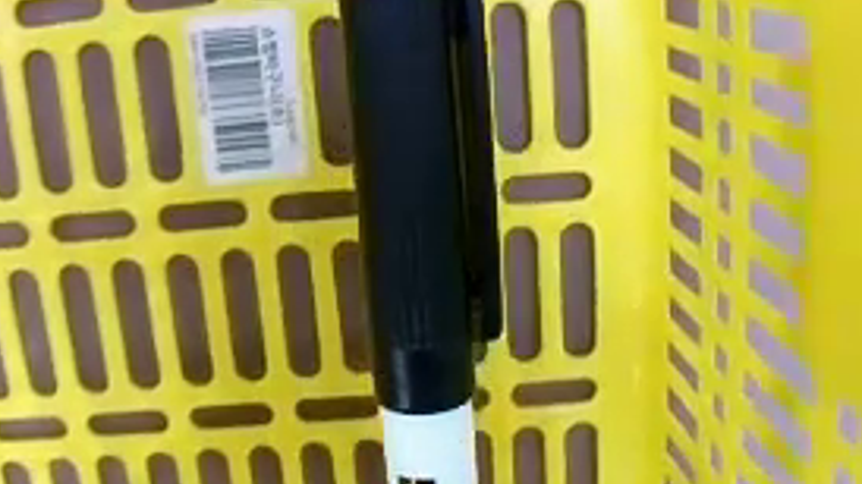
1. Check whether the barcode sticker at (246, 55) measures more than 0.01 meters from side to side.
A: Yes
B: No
A
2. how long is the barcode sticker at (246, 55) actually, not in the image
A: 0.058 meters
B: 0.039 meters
B
